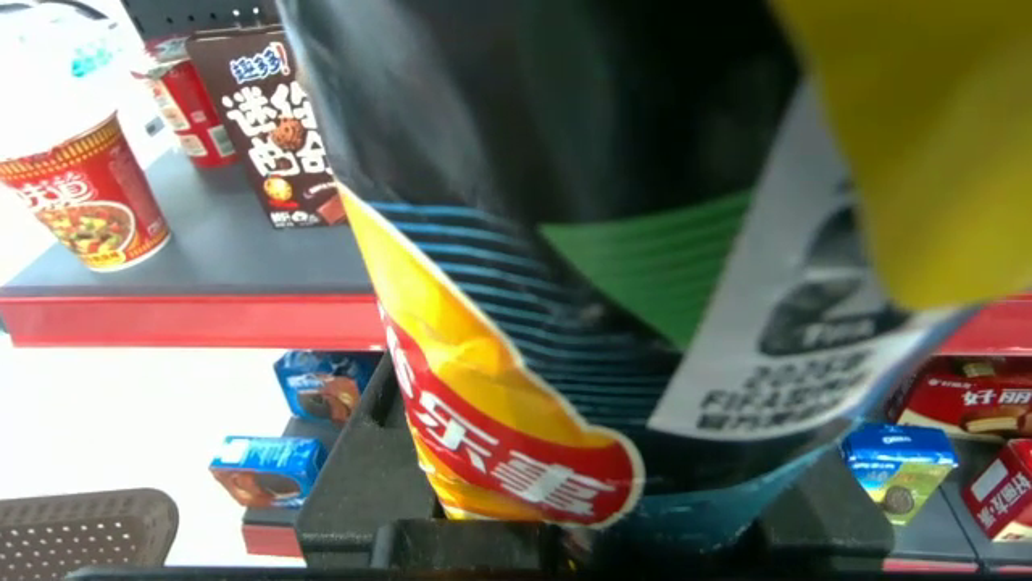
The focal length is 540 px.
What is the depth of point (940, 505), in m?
0.620
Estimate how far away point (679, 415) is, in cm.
4.9
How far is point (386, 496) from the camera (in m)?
0.072
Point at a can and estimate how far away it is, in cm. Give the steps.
Pixel: (76, 183)
Endpoints: (58, 146), (114, 270)
Span in pixels = √((114 − 58)² + (270 − 146)²) = 136 px
Real span ≈ 9.0 cm
Depth = focal length × real span ÷ span in pixels = 540 × 9.0 ÷ 136 = 35.7 cm
